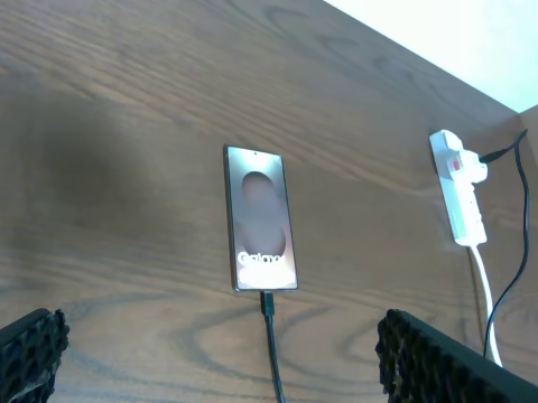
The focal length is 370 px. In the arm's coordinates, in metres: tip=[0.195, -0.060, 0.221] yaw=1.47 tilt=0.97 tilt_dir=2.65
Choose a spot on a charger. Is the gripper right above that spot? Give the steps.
Charger: at (267, 310)
Going straight down, the gripper lands at: (76, 347)
Offset right in the image ≈ 0.178 m
Offset up in the image ≈ 0.040 m
Image right, in the arm's axes = (cos(yaw), sin(yaw)) = (cos(1.47), sin(1.47)) = (0.101, 0.995)
Image up, in the arm's axes = (-sin(yaw), cos(yaw)) = (-0.995, 0.101)
Move = offset right × image right + offset up × image up = 0.178 × (0.101, 0.995) + 0.040 × (-0.995, 0.101) = (-0.022, 0.181) m
Target = tip + move = (0.195, -0.060) + (-0.022, 0.181) = (0.173, 0.121) m
Length of the move = √((-0.022)² + 0.181²) = 0.182 m
Lined up (within 0.02 m)? 0.182 ≥ 0.02, so no
